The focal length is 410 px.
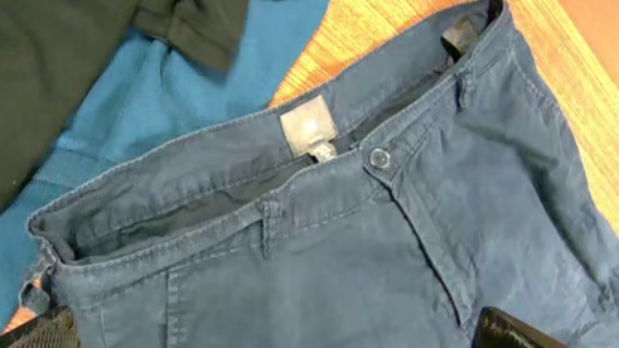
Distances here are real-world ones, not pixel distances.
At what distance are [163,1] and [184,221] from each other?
4.67 inches

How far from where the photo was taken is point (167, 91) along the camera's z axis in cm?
22.3

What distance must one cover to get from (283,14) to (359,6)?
74 mm

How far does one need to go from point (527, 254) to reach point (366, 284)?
16.3 cm

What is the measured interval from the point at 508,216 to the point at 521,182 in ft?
0.107

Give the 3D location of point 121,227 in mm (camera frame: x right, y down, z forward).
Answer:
(-102, 29, 213)

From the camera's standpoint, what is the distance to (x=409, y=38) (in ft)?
0.984

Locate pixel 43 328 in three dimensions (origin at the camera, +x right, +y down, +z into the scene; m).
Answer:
(-0.053, 0.031, 0.077)

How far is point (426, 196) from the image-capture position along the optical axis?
313mm

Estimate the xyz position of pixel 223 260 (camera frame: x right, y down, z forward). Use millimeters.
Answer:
(-51, 51, 239)

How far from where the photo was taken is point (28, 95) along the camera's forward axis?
7.40 inches

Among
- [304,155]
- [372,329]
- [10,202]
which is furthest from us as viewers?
[372,329]

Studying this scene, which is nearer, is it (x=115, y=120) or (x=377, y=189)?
(x=115, y=120)

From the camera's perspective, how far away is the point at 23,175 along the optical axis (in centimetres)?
19.0

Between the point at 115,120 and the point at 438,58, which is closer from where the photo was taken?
the point at 115,120

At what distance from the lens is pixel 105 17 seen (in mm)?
201

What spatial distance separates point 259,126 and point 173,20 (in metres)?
0.075

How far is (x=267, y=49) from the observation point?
0.265m

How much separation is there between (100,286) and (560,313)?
0.400m

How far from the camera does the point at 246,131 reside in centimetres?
23.9

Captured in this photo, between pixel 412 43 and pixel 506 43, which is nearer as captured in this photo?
pixel 412 43

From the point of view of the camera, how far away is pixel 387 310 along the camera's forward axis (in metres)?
0.300

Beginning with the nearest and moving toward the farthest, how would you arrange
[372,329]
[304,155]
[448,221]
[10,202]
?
[10,202]
[304,155]
[372,329]
[448,221]
